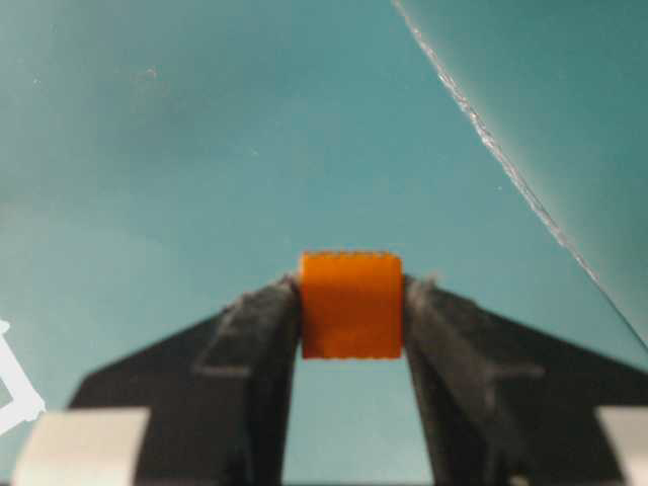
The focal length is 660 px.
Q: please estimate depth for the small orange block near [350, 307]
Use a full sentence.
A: The small orange block near [350, 307] appears at a camera distance of 0.137 metres.
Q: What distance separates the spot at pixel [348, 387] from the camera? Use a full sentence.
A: In camera coordinates, the spot at pixel [348, 387] has a depth of 0.357 metres.
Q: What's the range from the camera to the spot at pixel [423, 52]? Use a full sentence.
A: In this image, the depth of the spot at pixel [423, 52] is roughly 0.364 metres.
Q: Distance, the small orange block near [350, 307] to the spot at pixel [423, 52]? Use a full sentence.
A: From the small orange block near [350, 307] to the spot at pixel [423, 52] it is 0.263 metres.
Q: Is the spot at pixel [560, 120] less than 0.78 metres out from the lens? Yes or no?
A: Yes
